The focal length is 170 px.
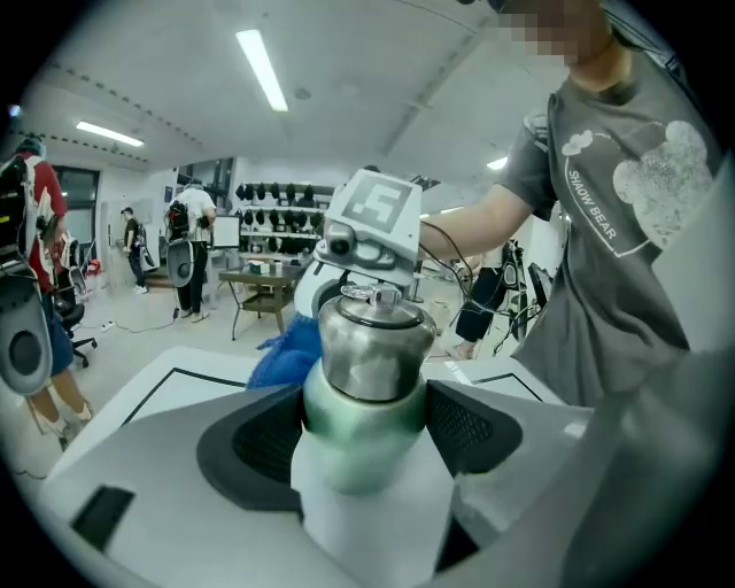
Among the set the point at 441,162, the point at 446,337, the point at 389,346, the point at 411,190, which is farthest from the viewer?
the point at 441,162

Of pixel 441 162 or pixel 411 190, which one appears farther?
pixel 441 162

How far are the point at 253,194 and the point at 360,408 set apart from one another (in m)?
3.293

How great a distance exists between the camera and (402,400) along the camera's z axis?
0.070m

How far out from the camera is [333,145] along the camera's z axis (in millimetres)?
2682

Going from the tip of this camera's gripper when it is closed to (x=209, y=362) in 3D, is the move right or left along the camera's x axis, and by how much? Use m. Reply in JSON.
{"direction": "left", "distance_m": 0.221}

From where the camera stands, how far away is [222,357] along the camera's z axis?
0.194 meters

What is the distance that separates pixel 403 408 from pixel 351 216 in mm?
151

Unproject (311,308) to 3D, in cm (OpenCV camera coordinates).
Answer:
(-5.0, 1.1, 15.7)

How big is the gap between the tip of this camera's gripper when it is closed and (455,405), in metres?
0.056

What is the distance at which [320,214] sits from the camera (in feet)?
8.656

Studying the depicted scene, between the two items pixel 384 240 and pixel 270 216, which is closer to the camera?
pixel 384 240

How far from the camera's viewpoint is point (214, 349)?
4.150ft

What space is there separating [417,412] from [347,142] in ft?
12.803

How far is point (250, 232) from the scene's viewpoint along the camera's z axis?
249.0 cm

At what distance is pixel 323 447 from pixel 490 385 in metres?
0.245

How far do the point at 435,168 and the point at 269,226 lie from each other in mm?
3505

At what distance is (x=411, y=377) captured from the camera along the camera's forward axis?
7.0 cm

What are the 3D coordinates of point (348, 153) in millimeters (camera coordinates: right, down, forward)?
(-357, -2949, 2963)

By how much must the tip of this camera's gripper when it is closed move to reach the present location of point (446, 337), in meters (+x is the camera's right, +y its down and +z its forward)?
(1.002, 0.456, 1.937)

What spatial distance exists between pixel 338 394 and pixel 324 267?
5.16 inches

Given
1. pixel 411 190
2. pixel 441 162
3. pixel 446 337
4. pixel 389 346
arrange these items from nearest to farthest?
pixel 389 346 → pixel 411 190 → pixel 446 337 → pixel 441 162

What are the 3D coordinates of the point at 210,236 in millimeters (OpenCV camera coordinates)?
(-2054, -806, 1779)

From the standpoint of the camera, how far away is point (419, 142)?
7.662 feet

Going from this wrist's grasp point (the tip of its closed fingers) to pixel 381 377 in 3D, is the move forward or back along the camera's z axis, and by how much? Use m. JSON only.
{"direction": "back", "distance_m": 0.046}

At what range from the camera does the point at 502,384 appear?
202 millimetres

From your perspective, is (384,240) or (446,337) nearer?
(384,240)
